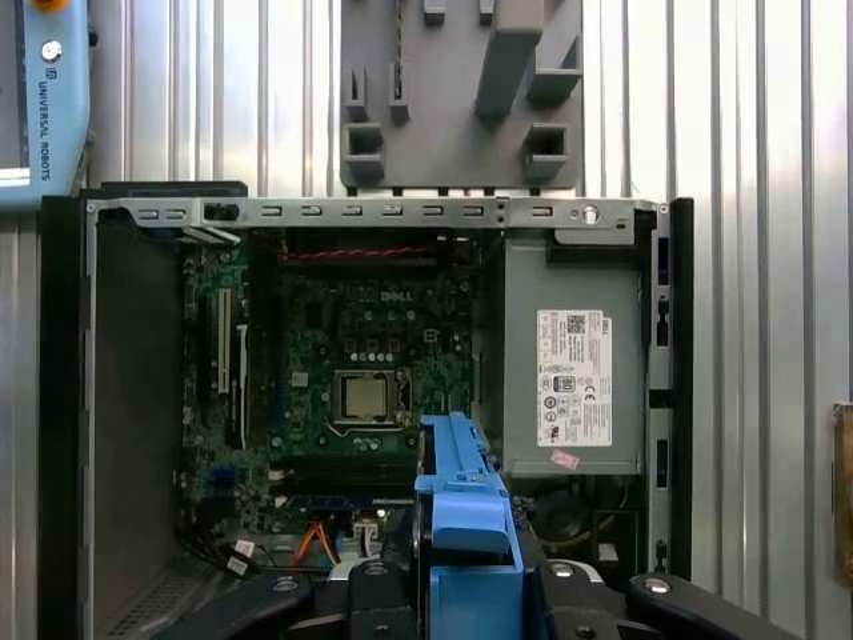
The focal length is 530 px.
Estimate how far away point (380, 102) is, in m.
0.45
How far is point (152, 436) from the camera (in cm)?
38.6
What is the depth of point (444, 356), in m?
0.44
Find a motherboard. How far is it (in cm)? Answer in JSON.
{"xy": [317, 359], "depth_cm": 44.2}
